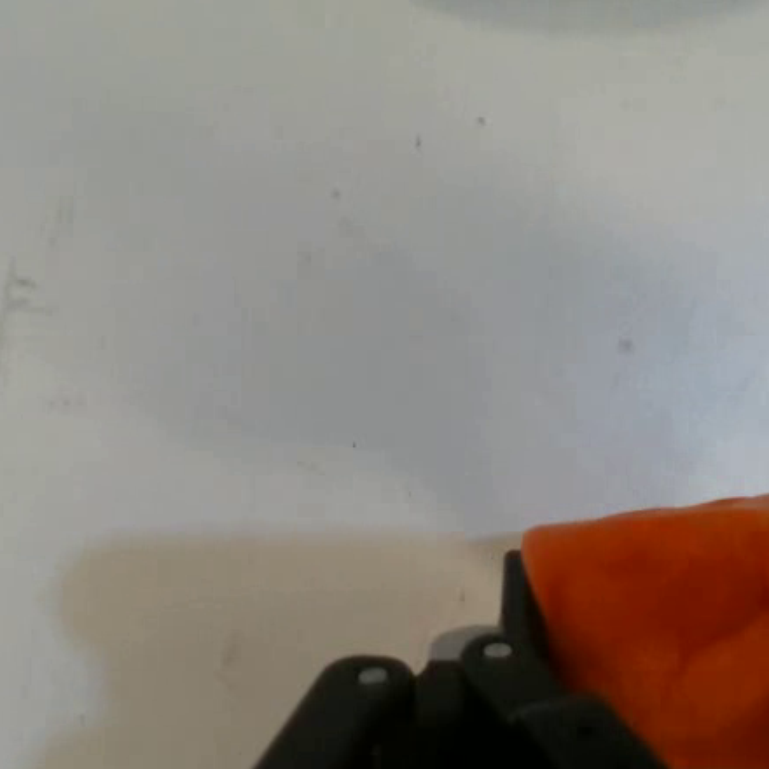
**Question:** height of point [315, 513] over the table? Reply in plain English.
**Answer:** Its height is 0.0in.

